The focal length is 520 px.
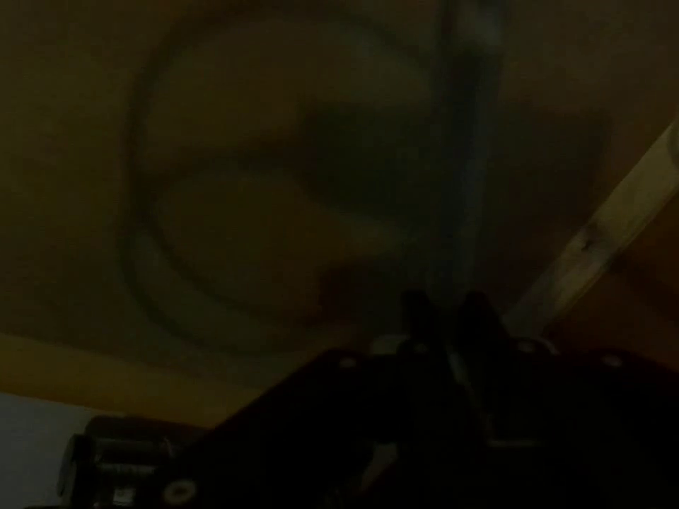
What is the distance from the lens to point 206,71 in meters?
0.205

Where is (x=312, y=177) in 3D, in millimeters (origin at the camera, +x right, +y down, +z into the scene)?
(-12, -35, 240)

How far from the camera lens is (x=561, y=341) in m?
0.337

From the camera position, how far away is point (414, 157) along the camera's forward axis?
0.803 ft

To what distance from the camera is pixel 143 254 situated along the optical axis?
0.793 ft

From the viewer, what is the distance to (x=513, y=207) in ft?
0.925

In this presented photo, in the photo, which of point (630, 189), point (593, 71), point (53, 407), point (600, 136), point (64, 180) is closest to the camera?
point (64, 180)

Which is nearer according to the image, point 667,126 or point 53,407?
point 667,126

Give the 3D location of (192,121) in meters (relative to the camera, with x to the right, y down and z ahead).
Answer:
(-0.060, -0.055, 0.215)

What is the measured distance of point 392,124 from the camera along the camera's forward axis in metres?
0.233

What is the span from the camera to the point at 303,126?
226 millimetres

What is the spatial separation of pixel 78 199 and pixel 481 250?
205 millimetres

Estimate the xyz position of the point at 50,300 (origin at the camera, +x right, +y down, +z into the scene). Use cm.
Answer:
(-13.3, 2.1, 24.3)

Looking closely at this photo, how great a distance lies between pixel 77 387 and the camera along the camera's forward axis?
273mm

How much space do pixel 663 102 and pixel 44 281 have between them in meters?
0.314

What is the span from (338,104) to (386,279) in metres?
0.100

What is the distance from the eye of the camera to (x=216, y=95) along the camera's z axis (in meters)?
0.211

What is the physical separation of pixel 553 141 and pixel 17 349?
0.284 metres

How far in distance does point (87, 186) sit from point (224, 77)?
73mm

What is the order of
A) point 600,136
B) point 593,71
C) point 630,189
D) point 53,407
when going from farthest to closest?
point 53,407 > point 630,189 > point 600,136 > point 593,71

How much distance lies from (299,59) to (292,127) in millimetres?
29

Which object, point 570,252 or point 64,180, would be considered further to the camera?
point 570,252

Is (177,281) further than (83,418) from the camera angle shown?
No
